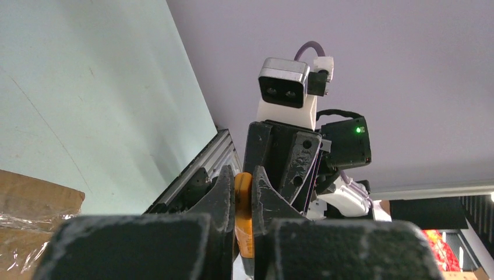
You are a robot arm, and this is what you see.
[request] how far is the taped box located at <38, 203> off the gripper centerline, left or right? [centimetres] A rough figure will do. Don't use digits.
[reply] fifteen centimetres to the left
